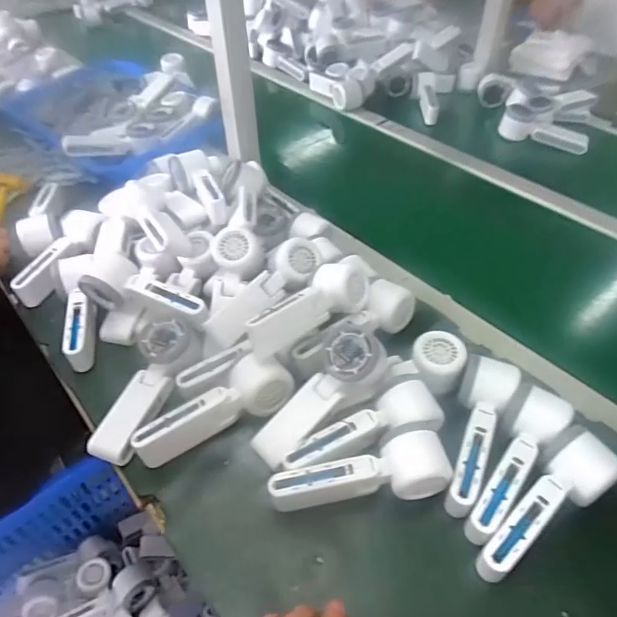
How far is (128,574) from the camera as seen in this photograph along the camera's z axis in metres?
0.841

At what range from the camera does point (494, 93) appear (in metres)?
1.043

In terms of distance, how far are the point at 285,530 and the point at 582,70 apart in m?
1.339

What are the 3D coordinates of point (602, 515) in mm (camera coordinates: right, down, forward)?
(270, 190, 443)

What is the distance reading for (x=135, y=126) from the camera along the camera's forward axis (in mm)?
879

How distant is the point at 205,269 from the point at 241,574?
0.365 m

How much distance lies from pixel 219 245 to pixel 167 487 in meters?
0.275

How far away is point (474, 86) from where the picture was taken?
43.12 inches

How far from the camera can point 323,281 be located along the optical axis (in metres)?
0.542

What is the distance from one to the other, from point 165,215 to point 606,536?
0.610 metres

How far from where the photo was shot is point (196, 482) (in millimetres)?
472

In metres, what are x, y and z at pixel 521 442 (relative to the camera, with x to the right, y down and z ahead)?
(0.200, 0.126, 0.452)

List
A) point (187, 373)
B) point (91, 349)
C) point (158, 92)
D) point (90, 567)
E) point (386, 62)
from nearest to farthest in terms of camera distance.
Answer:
point (187, 373), point (91, 349), point (90, 567), point (158, 92), point (386, 62)

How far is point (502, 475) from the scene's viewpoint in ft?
1.428

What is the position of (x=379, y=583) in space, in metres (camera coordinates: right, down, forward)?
(0.061, 0.236, 0.415)

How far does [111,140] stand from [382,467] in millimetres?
742

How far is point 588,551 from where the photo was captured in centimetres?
42.6

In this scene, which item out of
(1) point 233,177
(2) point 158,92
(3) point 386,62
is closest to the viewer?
(1) point 233,177

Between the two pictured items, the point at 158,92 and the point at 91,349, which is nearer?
the point at 91,349

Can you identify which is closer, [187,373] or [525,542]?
[525,542]

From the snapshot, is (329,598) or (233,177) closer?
(329,598)

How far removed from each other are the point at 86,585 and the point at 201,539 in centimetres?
55.0

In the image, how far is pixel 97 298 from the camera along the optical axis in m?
0.584
